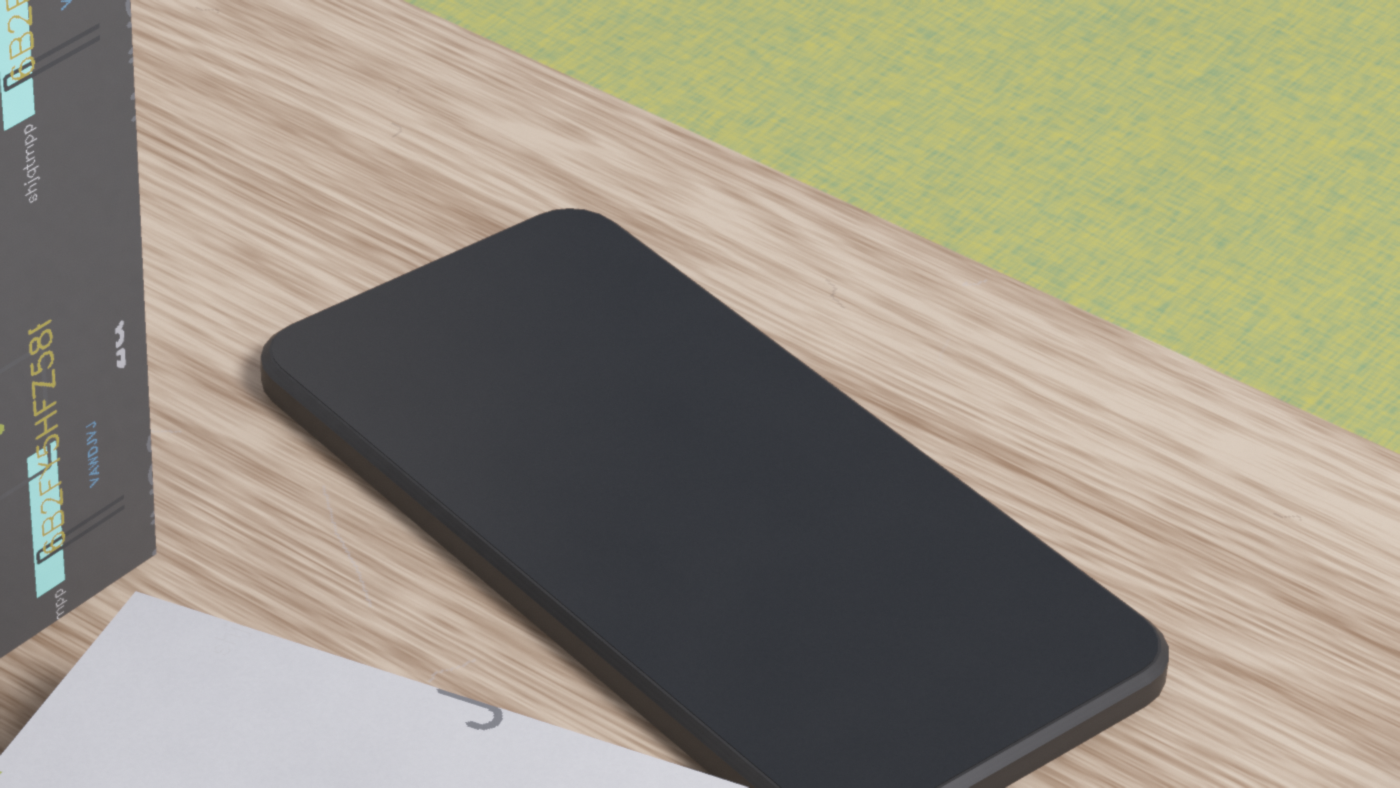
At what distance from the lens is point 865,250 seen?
2.575 ft

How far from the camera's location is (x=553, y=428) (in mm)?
726

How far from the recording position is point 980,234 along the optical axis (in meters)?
2.404

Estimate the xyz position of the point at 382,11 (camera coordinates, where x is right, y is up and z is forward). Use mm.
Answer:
(-63, 76, 841)

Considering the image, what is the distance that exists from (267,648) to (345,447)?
80 millimetres

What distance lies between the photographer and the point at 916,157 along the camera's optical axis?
8.075 ft

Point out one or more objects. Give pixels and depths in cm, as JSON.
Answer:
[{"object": "phone", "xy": [711, 519], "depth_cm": 70.9}]

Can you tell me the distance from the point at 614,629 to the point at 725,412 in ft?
0.198

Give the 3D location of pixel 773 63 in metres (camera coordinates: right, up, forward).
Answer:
(0.044, 0.197, 2.532)

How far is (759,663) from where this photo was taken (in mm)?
681

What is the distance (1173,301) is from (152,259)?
5.347 ft

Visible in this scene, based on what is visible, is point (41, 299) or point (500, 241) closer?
point (41, 299)

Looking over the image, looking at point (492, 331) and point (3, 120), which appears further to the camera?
point (492, 331)

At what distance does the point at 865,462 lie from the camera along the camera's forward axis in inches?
28.44

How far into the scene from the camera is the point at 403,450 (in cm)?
72.0

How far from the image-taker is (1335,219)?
2430 mm

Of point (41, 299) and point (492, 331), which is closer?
point (41, 299)

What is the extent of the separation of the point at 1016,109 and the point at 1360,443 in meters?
1.769
